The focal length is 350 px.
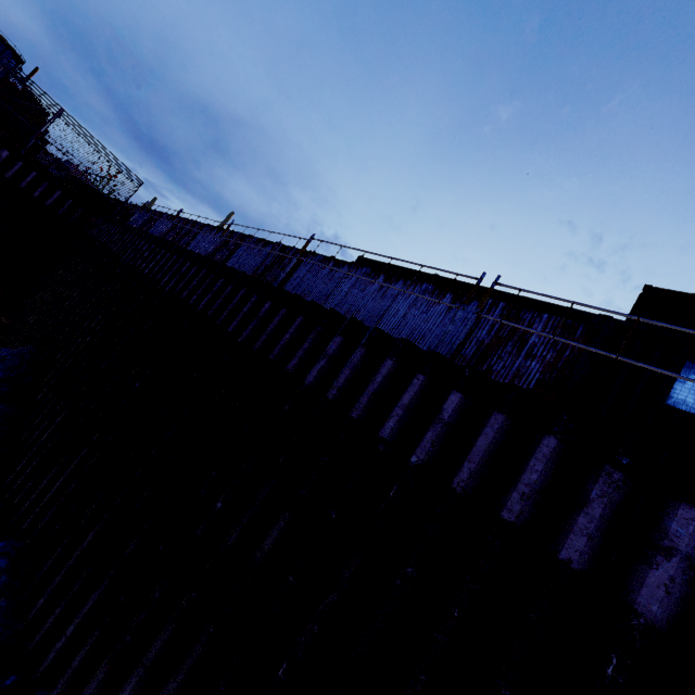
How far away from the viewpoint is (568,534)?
9.45 feet

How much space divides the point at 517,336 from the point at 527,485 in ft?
12.9

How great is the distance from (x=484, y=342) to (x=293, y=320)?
3686 mm

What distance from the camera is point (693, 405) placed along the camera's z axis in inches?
190

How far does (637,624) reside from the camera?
8.07ft

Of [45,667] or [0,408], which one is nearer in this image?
[45,667]

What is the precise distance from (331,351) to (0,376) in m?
11.4

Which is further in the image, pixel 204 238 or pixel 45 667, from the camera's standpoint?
pixel 204 238

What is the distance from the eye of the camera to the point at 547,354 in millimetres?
6074

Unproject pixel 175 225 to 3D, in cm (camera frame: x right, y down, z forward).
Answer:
(-908, -644, 1833)

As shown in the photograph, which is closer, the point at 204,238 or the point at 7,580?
the point at 7,580

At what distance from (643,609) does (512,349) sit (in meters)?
4.45

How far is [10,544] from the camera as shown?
6551 mm

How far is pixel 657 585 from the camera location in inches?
98.6

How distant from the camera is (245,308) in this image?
22.3ft

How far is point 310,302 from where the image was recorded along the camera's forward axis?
5.95m

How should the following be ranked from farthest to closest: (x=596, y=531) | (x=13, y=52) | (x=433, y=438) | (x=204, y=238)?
1. (x=13, y=52)
2. (x=204, y=238)
3. (x=433, y=438)
4. (x=596, y=531)

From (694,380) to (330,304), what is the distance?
7.35 meters

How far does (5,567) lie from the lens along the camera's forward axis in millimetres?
6102

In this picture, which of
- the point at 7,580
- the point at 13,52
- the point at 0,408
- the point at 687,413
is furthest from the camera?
the point at 13,52

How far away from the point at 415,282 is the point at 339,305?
2.10 meters

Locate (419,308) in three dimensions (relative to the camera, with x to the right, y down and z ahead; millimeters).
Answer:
(1643, -877, 7906)

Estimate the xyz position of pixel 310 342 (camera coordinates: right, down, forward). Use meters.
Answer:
(-0.59, -0.08, 5.47)
